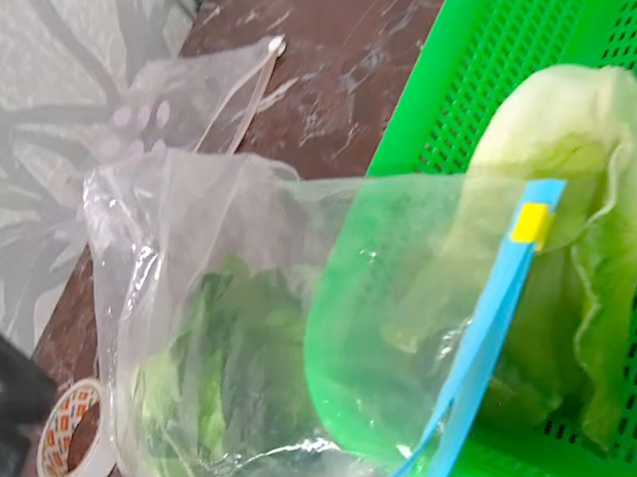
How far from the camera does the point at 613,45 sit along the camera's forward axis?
394 mm

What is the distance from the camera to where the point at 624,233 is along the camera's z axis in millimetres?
258

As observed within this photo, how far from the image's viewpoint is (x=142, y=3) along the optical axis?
0.862 meters

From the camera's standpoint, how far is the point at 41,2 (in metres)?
0.769

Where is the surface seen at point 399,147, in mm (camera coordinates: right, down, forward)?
(43, -43, 328)

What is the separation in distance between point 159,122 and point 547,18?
0.433 meters

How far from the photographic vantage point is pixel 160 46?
0.882m

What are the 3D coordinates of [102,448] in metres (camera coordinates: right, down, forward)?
(-0.180, 0.165, 0.489)

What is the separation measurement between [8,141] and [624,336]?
71.1 centimetres

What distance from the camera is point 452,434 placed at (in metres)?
0.204

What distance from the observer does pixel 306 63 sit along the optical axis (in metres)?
0.616

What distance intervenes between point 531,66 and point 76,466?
0.442 meters

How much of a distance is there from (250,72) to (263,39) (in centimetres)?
4.8

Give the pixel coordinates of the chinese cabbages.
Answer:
(219, 373)

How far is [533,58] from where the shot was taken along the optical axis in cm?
38.3
